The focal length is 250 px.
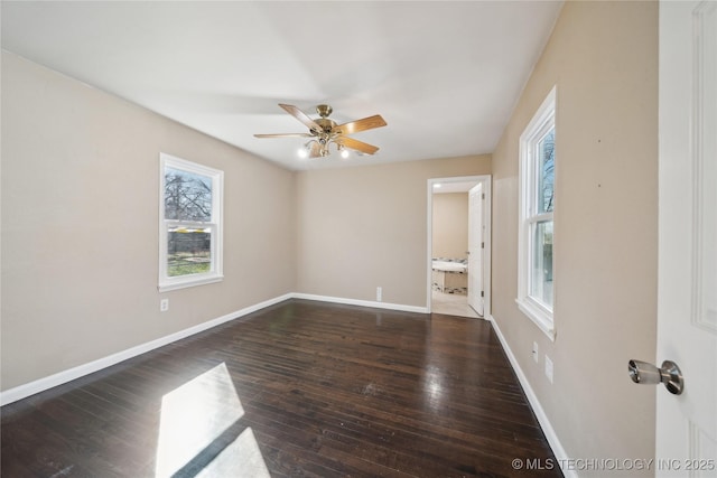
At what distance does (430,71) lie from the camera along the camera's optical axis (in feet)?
6.27

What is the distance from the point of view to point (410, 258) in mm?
4176

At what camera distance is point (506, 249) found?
9.25 ft

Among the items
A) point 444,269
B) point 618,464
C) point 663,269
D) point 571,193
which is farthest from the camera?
point 444,269

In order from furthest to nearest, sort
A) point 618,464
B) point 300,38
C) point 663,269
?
point 300,38
point 618,464
point 663,269

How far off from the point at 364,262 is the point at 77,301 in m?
3.41

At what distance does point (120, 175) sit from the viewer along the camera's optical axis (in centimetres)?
240

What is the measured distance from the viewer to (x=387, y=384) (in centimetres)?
211

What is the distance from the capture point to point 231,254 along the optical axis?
3664mm

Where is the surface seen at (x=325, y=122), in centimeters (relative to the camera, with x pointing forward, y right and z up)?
(237, -31, 110)

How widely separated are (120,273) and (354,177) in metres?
3.36

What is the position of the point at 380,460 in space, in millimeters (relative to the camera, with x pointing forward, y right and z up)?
(1403, 122, -1238)

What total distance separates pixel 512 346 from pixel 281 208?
13.0 ft

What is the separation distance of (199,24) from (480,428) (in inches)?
121

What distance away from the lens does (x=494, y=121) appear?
2721 millimetres

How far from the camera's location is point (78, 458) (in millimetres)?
1408

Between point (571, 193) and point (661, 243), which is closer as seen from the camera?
point (661, 243)

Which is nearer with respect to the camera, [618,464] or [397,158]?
[618,464]

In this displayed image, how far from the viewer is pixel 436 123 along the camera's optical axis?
9.16 ft

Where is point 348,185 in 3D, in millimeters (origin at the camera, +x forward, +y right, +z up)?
(4539, -172, 970)

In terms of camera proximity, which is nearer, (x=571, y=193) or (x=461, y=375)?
(x=571, y=193)

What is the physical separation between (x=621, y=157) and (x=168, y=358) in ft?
11.8

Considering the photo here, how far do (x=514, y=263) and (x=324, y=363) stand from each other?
2.09 metres
